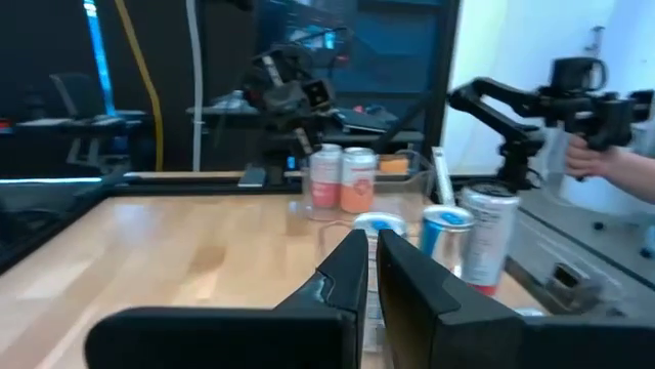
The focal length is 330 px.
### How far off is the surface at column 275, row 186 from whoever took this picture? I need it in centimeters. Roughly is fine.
80 centimeters

